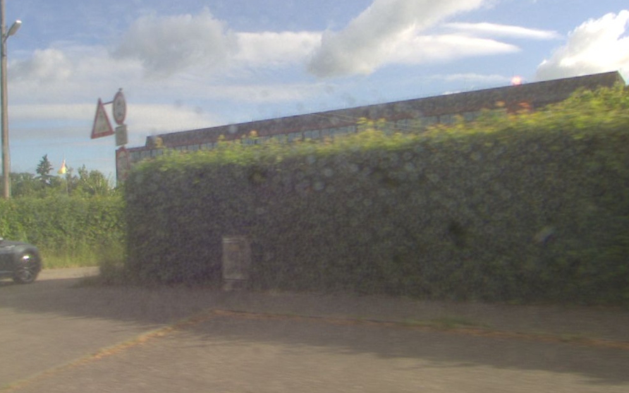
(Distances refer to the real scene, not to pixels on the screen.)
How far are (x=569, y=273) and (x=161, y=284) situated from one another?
6.13 m

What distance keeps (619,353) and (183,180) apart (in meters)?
6.56

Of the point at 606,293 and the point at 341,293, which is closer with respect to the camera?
the point at 606,293

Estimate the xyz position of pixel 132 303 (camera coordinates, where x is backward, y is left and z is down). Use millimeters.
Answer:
(-8566, 2601, 1478)

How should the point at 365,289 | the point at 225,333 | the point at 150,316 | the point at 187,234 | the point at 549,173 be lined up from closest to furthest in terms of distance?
the point at 225,333, the point at 150,316, the point at 549,173, the point at 365,289, the point at 187,234

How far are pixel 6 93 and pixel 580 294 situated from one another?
1713 centimetres

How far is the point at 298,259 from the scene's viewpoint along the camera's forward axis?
9444 mm

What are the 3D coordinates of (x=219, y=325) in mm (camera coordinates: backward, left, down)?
(-7249, 1137, 1475)

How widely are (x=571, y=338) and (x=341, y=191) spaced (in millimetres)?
3615

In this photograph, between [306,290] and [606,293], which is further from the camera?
[306,290]

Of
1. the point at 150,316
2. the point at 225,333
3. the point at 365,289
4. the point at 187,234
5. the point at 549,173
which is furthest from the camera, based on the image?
the point at 187,234

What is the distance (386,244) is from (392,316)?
5.10ft

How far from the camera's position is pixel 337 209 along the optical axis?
362 inches

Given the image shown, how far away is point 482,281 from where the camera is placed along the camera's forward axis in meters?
8.27

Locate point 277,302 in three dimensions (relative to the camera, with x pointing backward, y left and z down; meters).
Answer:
(-8.33, 0.50, 1.37)

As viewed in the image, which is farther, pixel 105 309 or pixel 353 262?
pixel 353 262

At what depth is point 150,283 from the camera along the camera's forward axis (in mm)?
10495

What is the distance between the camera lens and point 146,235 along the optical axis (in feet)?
35.0

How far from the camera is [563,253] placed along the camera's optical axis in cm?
794

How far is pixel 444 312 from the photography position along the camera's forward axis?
7.52 meters

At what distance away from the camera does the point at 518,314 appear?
24.5 ft

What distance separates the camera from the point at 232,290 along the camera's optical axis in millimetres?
9479

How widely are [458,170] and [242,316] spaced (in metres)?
3.30
